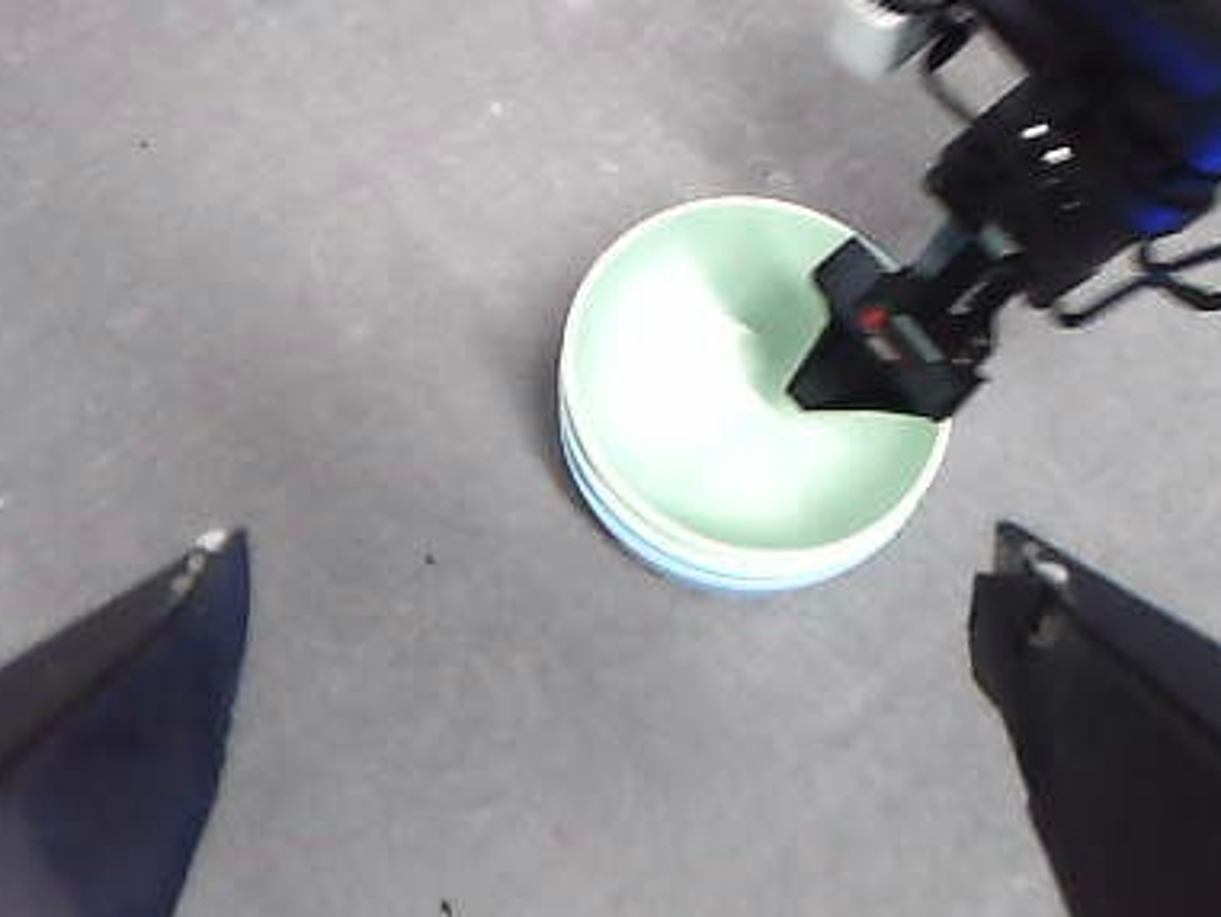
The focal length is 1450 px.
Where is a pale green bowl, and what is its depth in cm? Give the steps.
Pixel: (697, 315)
Opposite edges: (655, 216), (827, 571)
Apparent size = √((827 - 655)² + (571 - 216)²) = 394 px
Physical size ≈ 15.4 cm
Depth = focal length × physical size / apparent size = 1450 × 15.4 / 394 = 56.7 cm
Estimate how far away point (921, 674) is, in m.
0.536
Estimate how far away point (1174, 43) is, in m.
0.370
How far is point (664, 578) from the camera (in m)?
0.553
